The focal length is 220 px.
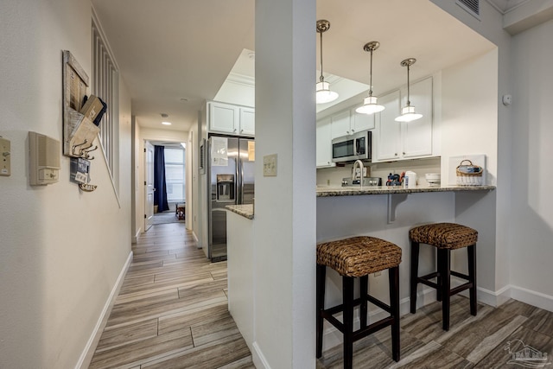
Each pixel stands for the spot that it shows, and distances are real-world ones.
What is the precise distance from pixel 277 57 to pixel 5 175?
1211 millimetres

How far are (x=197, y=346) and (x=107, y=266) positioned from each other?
3.78 ft

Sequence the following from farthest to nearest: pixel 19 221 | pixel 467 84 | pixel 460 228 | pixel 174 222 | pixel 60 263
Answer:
pixel 174 222 → pixel 467 84 → pixel 460 228 → pixel 60 263 → pixel 19 221

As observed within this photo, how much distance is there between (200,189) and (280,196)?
10.3 ft

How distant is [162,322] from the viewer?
1.90m

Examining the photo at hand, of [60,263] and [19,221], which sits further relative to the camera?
[60,263]

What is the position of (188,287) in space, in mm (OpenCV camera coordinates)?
(-991, 1162, 2529)

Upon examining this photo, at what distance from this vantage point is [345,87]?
3453 mm

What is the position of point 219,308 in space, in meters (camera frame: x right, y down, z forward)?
(-0.54, 1.17, 2.11)

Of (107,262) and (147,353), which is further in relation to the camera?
(107,262)

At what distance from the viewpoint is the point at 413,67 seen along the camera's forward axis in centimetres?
234

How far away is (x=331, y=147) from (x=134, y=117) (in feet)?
12.1

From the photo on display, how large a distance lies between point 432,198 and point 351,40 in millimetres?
1604

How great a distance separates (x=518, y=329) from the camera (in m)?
1.71

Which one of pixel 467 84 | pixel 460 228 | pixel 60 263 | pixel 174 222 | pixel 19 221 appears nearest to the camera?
pixel 19 221

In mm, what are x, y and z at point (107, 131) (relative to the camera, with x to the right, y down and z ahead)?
(-1655, -516, 2193)

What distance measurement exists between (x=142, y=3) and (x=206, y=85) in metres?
1.33

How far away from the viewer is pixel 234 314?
75.0 inches

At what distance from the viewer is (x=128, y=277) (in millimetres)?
2777

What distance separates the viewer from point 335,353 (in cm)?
152

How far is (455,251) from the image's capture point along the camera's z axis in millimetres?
2279

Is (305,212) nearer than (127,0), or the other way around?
(305,212)

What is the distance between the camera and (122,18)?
5.89 feet
